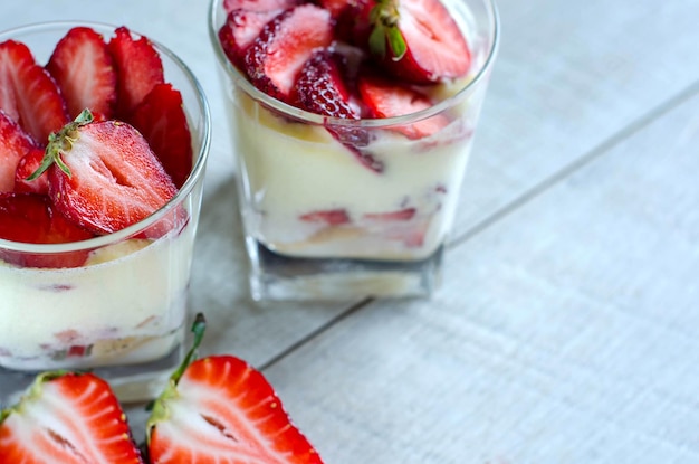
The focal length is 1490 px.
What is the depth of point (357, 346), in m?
0.404
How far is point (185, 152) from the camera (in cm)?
34.5
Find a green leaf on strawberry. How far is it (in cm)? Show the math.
Pixel: (61, 144)
Endpoints: (31, 180), (87, 110)
Size in pixels = √((87 - 31)² + (180 - 110)²) = 90 px
True size ≈ 1.9 cm
Depth = focal length · true size / size in pixels = 1490 · 1.9 / 90 = 31.5 cm
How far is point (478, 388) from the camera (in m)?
0.396
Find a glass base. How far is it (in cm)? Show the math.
Pixel: (338, 276)
Endpoints: (251, 274), (439, 278)
Size in pixels = √((439 - 251)² + (278 - 274)²) = 188 px
True size ≈ 5.1 cm
Depth = focal length · true size / size in pixels = 1490 · 5.1 / 188 = 40.4 cm
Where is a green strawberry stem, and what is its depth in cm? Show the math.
Pixel: (175, 378)
Endpoints: (146, 442), (204, 319)
Size in pixels = √((204 - 146)² + (442 - 319)²) = 136 px
True size ≈ 3.3 cm
Depth = focal length · true size / size in pixels = 1490 · 3.3 / 136 = 36.2 cm
